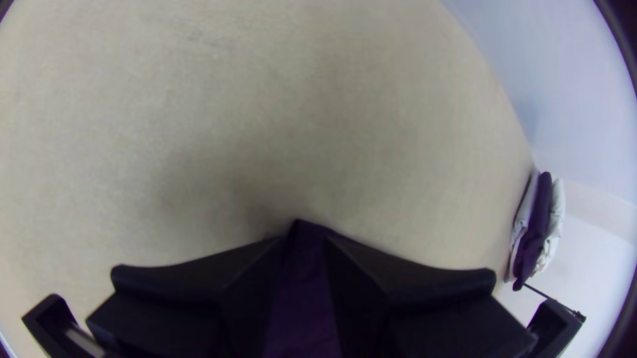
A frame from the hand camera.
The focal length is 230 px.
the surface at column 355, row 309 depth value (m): 0.06
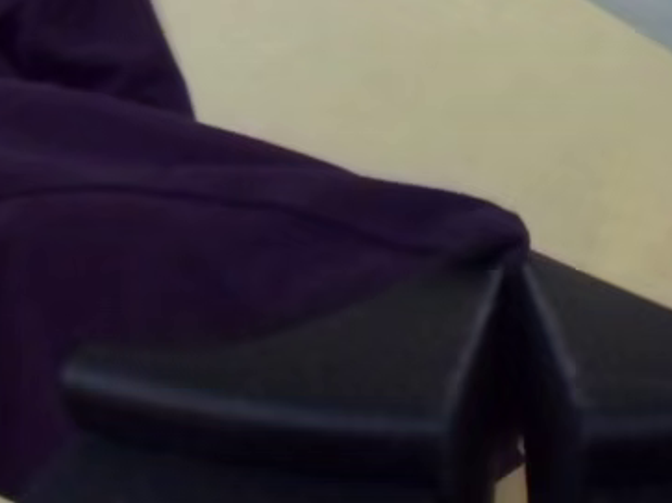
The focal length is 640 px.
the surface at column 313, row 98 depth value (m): 0.33
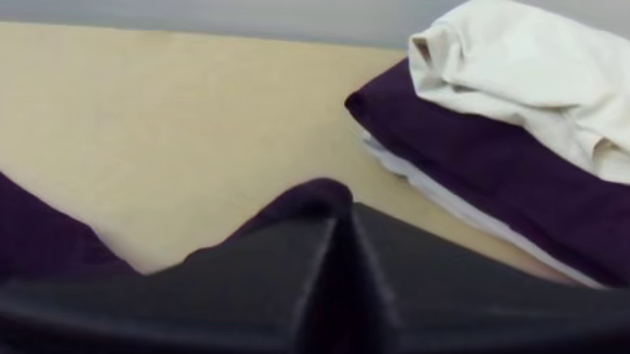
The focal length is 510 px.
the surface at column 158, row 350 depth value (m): 0.04
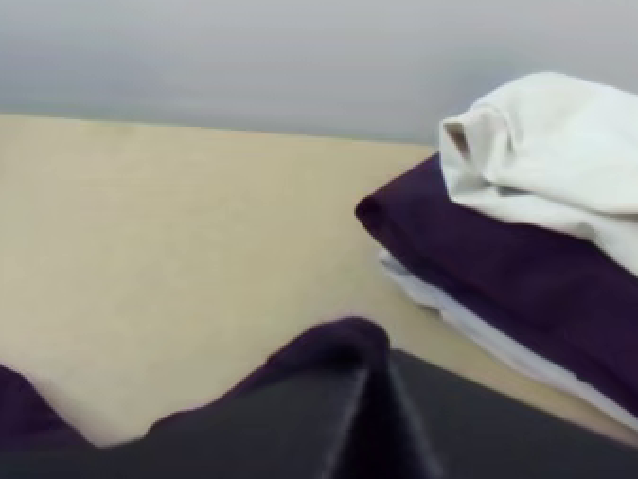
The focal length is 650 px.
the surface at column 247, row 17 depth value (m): 0.62
